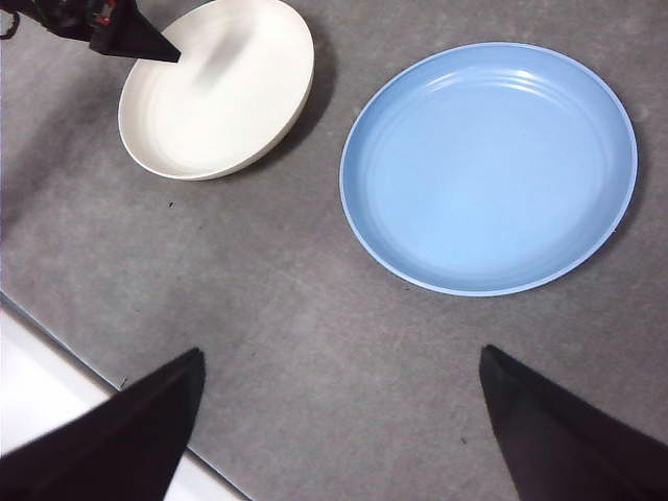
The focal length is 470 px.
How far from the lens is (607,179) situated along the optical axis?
12.44 inches

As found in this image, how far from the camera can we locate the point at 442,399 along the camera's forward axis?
12.22 inches

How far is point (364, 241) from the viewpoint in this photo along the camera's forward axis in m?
0.339

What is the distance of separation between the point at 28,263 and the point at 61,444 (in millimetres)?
461

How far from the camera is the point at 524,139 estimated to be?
13.72 inches

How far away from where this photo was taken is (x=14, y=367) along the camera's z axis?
1.375 feet

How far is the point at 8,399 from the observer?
40.8 centimetres

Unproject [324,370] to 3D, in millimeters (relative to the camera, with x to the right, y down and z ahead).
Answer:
(-13, 87, 340)

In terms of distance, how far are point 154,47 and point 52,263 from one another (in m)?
0.224

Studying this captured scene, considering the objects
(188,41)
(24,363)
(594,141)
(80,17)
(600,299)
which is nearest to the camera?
(600,299)

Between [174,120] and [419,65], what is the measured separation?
237mm

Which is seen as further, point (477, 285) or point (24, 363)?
point (24, 363)

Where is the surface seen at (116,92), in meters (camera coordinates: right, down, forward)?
(-0.242, -0.168, 0.506)

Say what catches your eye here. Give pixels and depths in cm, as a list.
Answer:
- white plate [214, 88]: 45.5 cm
- blue plate [488, 166]: 35.0 cm

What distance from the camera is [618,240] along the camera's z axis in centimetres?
31.2

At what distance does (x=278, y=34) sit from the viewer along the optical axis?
442 millimetres

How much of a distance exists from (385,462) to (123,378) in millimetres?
223

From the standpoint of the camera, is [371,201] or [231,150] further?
[231,150]
